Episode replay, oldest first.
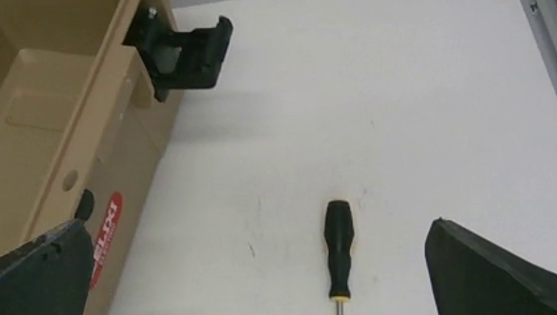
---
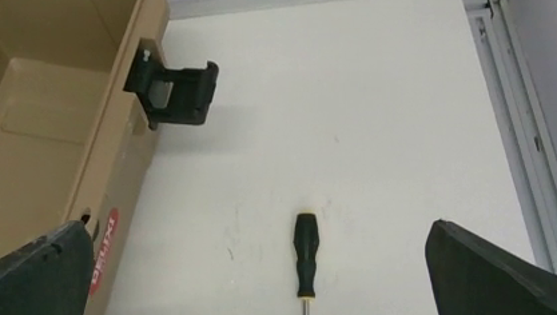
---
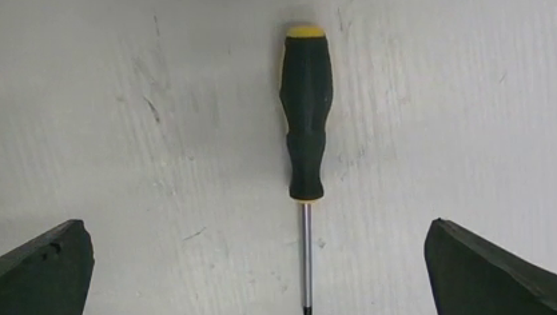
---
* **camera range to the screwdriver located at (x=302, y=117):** 27 centimetres.
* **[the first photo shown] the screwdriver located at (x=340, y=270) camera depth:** 46 centimetres.
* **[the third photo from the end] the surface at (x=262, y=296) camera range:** 47 centimetres.
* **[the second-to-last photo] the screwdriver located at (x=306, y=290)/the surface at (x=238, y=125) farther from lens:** The surface at (x=238, y=125).
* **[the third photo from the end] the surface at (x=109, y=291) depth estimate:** 47 centimetres.
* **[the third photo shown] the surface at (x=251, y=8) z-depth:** 27 centimetres.
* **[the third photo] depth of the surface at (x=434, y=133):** 29 centimetres.
